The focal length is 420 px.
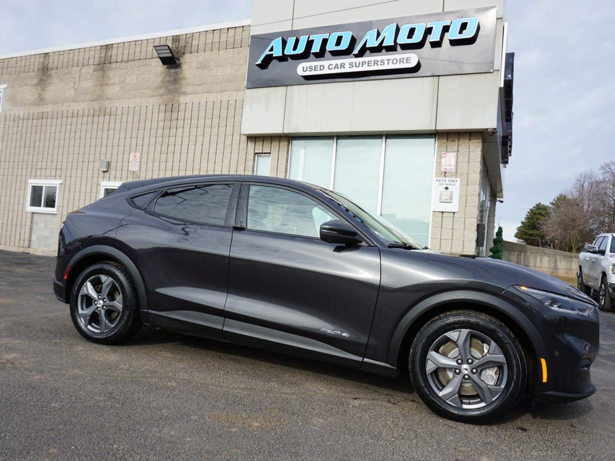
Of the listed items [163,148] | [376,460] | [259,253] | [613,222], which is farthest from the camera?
[613,222]

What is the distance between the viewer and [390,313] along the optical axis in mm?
2788

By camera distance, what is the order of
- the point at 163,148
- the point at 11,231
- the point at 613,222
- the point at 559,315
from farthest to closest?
the point at 613,222, the point at 11,231, the point at 163,148, the point at 559,315

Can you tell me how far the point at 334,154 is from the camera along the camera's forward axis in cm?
1063

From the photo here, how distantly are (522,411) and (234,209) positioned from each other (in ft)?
8.48

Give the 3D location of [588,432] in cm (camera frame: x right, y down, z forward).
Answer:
(176, 126, 258)

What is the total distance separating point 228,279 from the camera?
10.7 ft

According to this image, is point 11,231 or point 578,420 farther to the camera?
point 11,231

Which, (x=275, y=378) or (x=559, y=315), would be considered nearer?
(x=559, y=315)

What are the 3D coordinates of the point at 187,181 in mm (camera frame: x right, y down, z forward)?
(-1072, -437, 3825)

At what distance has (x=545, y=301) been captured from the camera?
2.55 meters

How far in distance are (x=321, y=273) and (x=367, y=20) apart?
9071 mm

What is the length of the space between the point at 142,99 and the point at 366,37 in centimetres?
739

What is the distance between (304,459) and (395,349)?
3.15ft

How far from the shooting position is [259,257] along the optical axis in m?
3.18

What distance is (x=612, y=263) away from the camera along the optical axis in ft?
26.7

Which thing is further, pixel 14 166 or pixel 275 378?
pixel 14 166

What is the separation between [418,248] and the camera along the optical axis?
327 centimetres

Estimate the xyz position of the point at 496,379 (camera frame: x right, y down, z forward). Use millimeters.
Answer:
(1176, 927, 2585)

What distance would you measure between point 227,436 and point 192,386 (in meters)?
0.78

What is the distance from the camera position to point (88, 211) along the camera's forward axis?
4.06 m

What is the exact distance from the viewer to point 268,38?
1130 cm

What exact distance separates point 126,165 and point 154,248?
36.1ft
